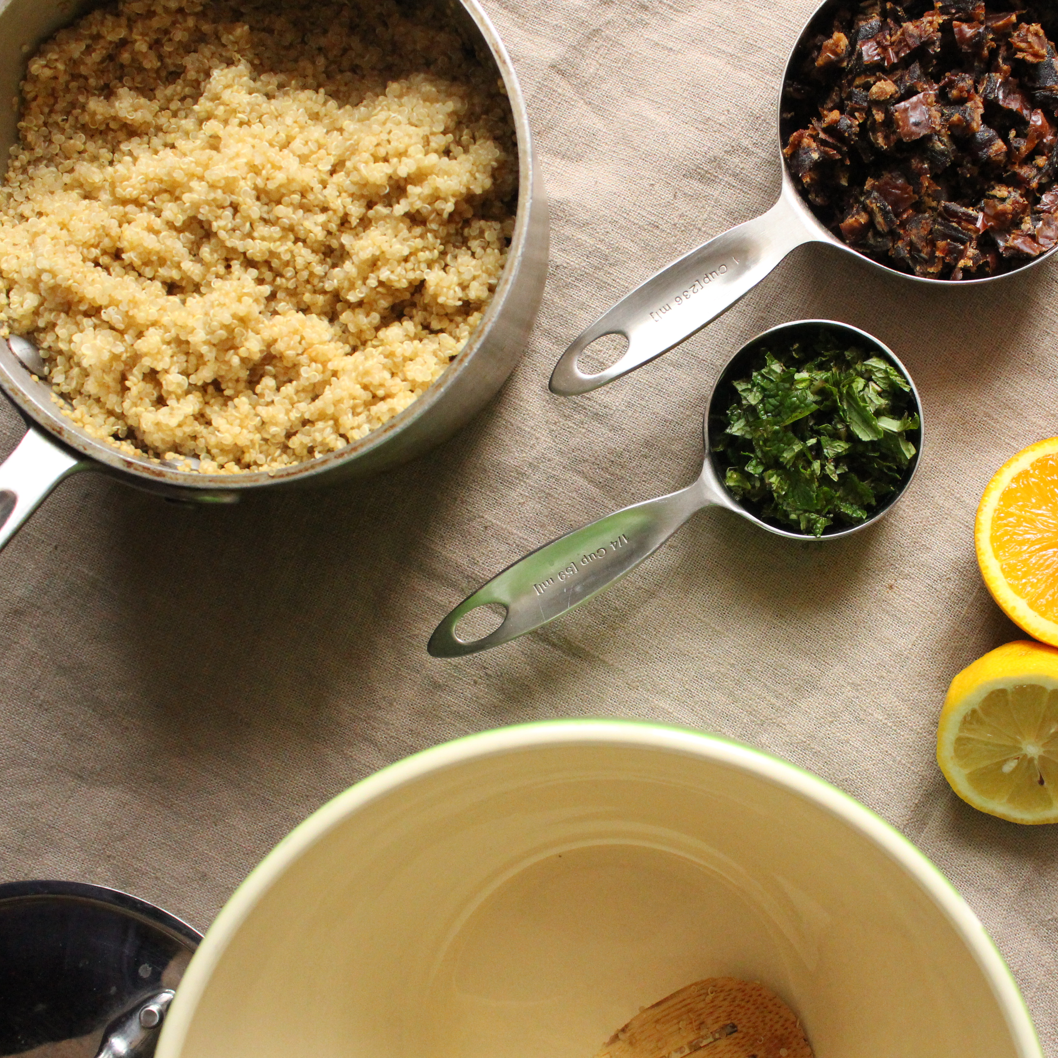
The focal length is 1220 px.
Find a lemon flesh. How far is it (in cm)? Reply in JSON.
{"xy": [1033, 735], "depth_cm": 36.1}
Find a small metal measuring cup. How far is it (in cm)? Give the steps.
Pixel: (638, 524)
Edges: (429, 652), (895, 357)
Apparent size = √((895 - 429)² + (652 - 357)²) = 552 px
True size ≈ 16.4 cm
Distance from the camera = focal length × true size / apparent size = 1220 × 16.4 / 552 = 36.2 cm
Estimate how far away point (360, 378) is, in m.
0.318
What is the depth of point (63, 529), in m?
0.379
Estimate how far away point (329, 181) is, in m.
0.323
